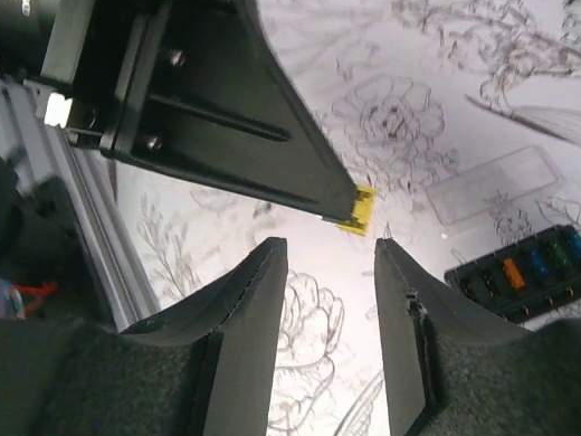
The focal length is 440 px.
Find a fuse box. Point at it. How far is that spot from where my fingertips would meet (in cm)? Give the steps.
Where the fingertips would meet: at (319, 248), depth: about 14.9 cm
Fuse box: at (527, 269), depth: about 28.9 cm
Forward = object depth - fingertip depth = 28.9 - 14.9 = 14.0 cm
Right of the fingertips: about 13.2 cm
Down from the fingertips: about 3.2 cm
Straight-line distance = sqrt(forward^2 + right^2 + down^2) = sqrt(14.0^2 + 13.2^2 + 3.2^2) = 19.5 cm
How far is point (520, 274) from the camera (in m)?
0.286
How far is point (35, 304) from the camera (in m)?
0.394
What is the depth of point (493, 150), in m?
0.370
